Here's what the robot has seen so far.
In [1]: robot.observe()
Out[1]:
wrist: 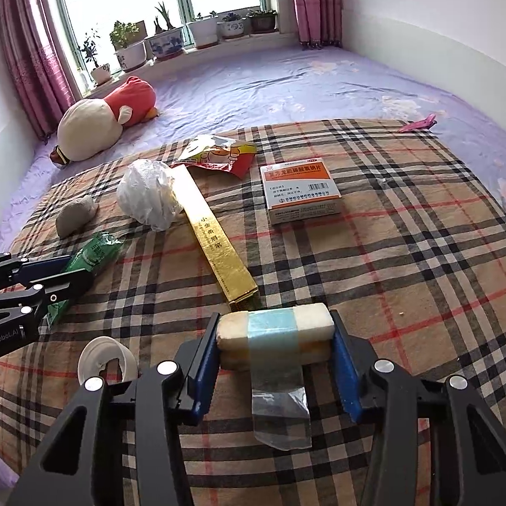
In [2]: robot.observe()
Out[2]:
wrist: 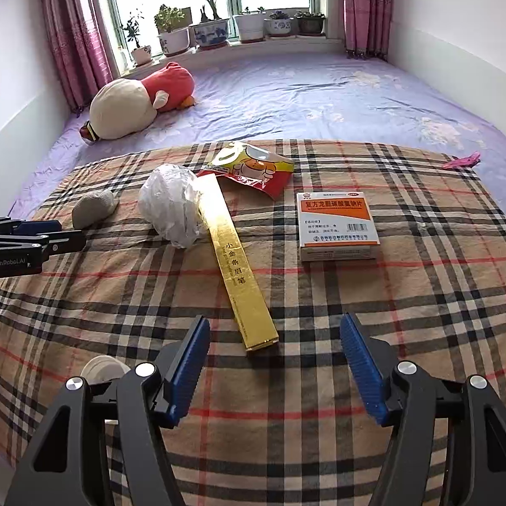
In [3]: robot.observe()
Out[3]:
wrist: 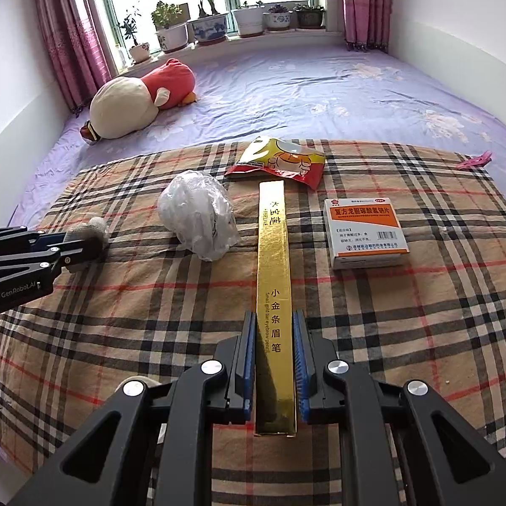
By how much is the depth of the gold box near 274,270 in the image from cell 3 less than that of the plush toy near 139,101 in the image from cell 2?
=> 65.5 cm
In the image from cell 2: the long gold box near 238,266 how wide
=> Approximately 1.7 cm
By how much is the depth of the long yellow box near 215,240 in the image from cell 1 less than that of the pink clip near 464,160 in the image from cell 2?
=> 8.9 cm
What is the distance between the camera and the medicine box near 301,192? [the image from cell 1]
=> Approximately 17.0 cm
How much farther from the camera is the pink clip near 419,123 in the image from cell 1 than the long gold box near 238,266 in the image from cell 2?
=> 12.5 cm
